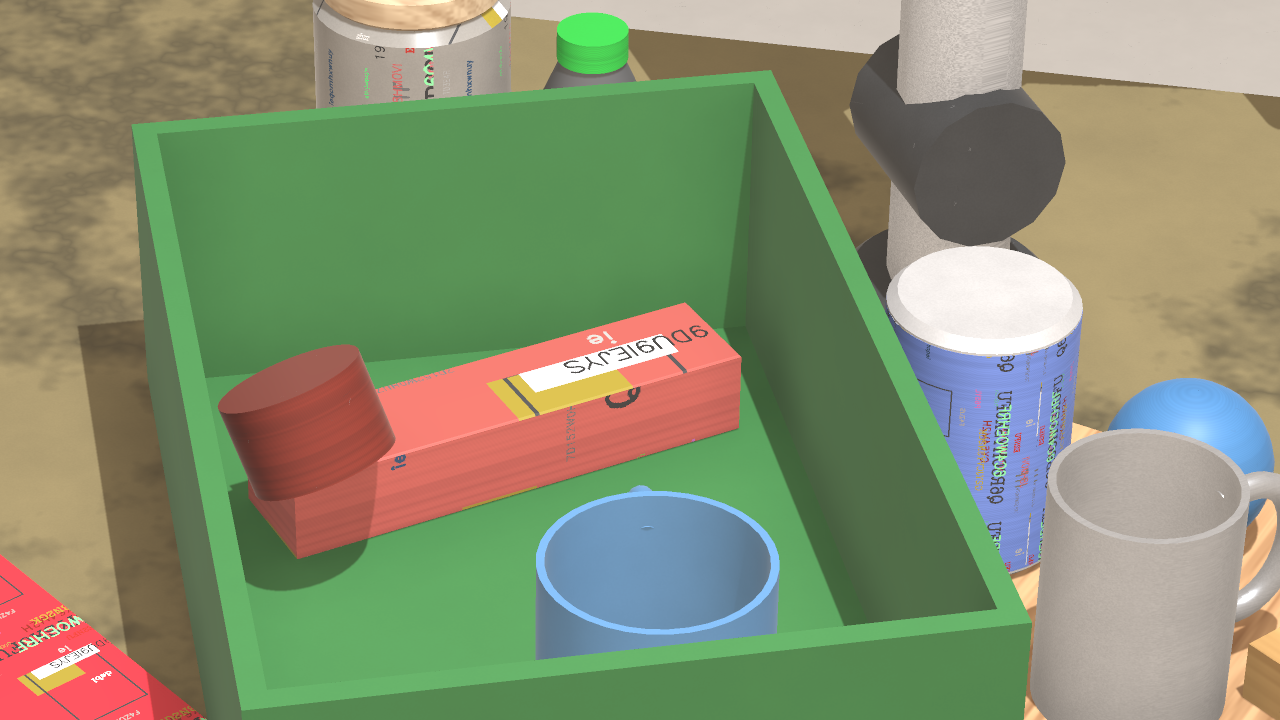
Prompt: What's nearer the camera in this picture, the spot at column 399, row 714 or the box at column 526, row 425?
Response: The spot at column 399, row 714

Prompt: What's the distance from my viewpoint to the spot at column 1085, row 89?
Response: ~1.84 m

Prompt: From the camera's viewpoint, is the spot at column 537, row 285 closer in than the spot at column 682, row 518? Reply YES or NO.
Response: NO

Prompt: Checking: how far is the cylinder at column 307, row 423 from my camera right now?
Response: ~1.44 m

Prompt: Give me the depth of the spot at column 825, row 562.
Response: ~1.51 m

Prompt: Length of the straight line joining the cylinder at column 307, row 423 and the box at column 526, row 425?
Response: ~0.12 m

Prompt: depth from camera for the mug at column 1144, row 594
Response: ~1.38 m

